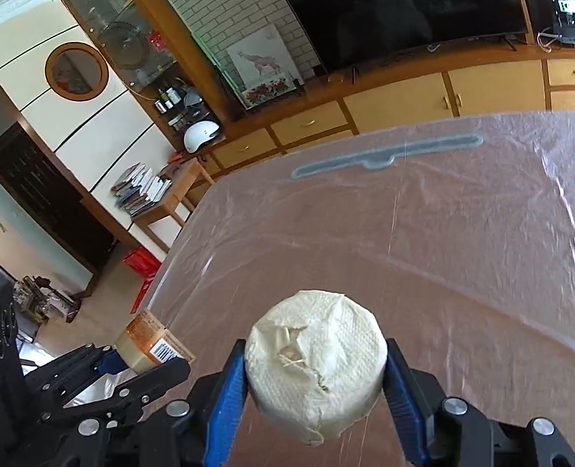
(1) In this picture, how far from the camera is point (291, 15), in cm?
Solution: 172.6 centimetres from the camera.
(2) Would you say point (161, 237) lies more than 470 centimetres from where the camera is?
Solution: No
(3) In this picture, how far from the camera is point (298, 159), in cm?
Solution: Approximately 49.3 centimetres.
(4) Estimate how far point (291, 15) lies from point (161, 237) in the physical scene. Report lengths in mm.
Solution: About 1764 millimetres.
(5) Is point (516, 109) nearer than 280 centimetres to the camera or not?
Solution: Yes
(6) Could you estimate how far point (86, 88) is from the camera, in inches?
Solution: That's 69.6 inches.
